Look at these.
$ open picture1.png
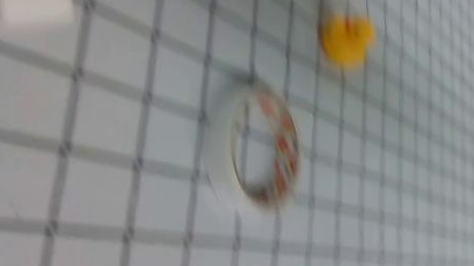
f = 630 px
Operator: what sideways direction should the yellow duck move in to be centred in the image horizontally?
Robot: left
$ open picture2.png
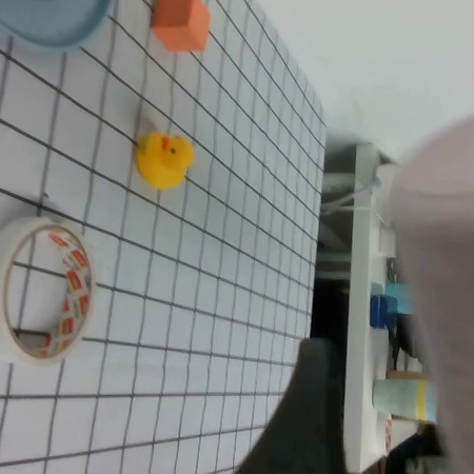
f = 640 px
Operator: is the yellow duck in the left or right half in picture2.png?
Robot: left
